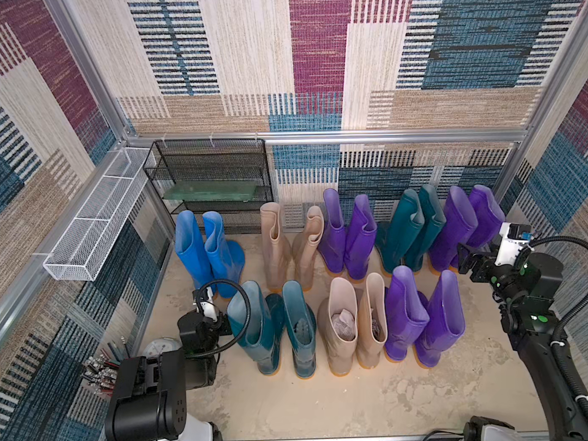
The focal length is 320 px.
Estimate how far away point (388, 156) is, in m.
1.044
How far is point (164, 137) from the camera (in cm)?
93.1
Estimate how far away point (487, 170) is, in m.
1.092
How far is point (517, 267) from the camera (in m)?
0.703
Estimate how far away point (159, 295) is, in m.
1.060
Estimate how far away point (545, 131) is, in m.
0.921
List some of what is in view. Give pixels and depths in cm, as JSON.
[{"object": "black wire mesh shelf", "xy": [232, 178], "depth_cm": 109.6}, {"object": "green tray on shelf", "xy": [183, 190], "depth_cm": 99.7}, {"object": "white wire mesh basket", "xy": [79, 253], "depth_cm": 71.2}]
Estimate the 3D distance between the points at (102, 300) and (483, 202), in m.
1.105
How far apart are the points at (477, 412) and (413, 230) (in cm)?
50.2
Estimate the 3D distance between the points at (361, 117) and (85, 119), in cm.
72.8
